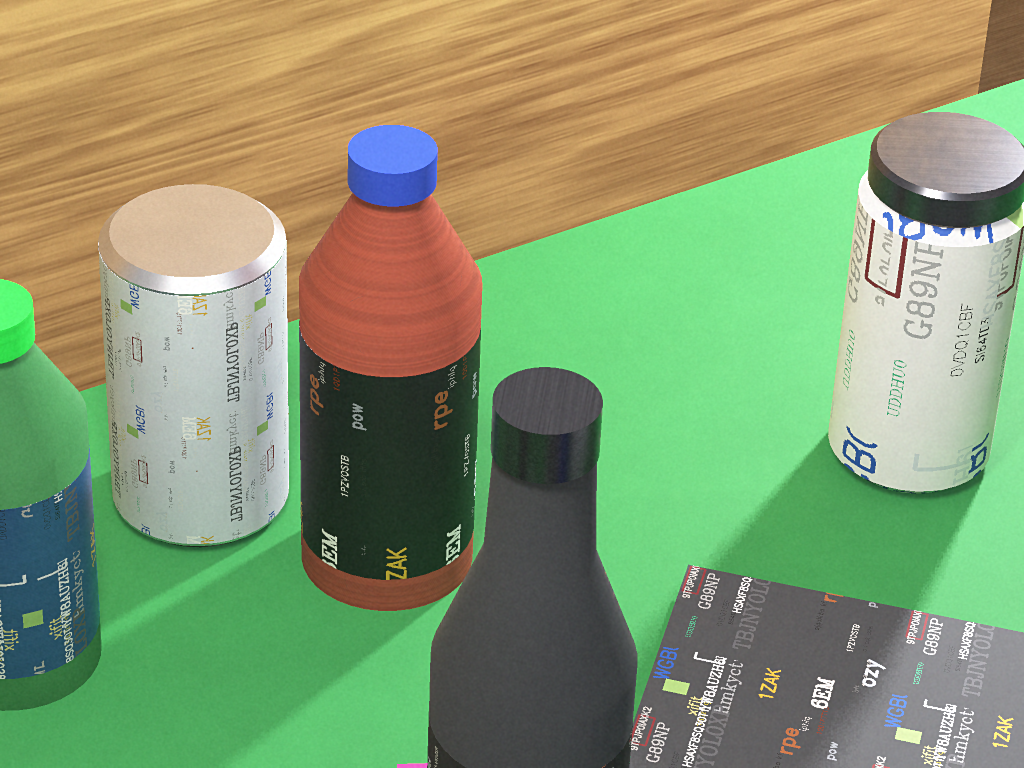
Give me the range from the camera to the can at pixel column 196, row 363. Answer in centimeters. Roughly is fine.
Answer:
107cm
Please give distance of the bottle at pixel column 389, row 385 from the can at pixel column 196, row 363. Answer in centimeters. Roughly is fine.
Answer:
8cm
How far away from the viewer does the spot at column 355, row 603 sit (centimeters)? Roughly is fine.
Answer:
111cm
The spot at column 799, row 608 from the jar at pixel column 929, row 302, distance (centimeters)? Roughly is fine.
Answer:
12cm
So how far away from us is the jar at pixel column 929, row 302 in this picture (centimeters)? Roughly is fine.
Answer:
111cm
